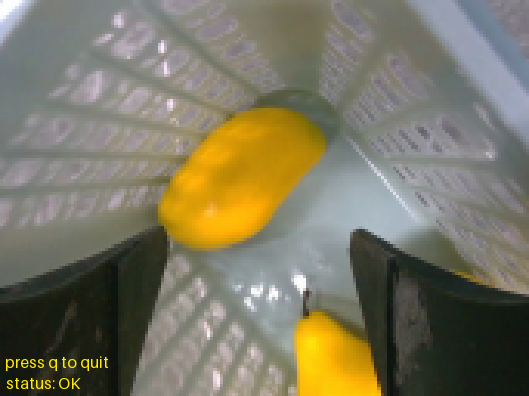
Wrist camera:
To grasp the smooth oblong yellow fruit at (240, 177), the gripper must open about six centimetres.
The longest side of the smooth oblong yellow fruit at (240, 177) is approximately eleven centimetres.
